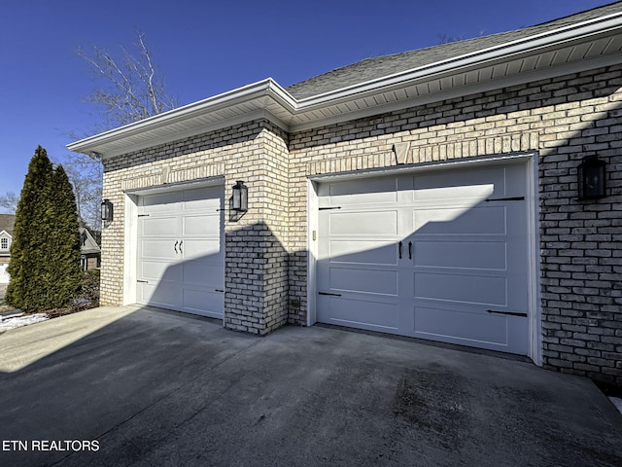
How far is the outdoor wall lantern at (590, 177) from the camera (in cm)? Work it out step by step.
Edges: (591, 155), (592, 199)
True size ~ 39.7 cm
Apparent size = sqrt((592 - 591)**2 + (199 - 155)**2) = 44 px
Focal length ~ 270 px
Depth = focal length * true size / apparent size = 270 * 39.7 / 44 = 243.6 cm
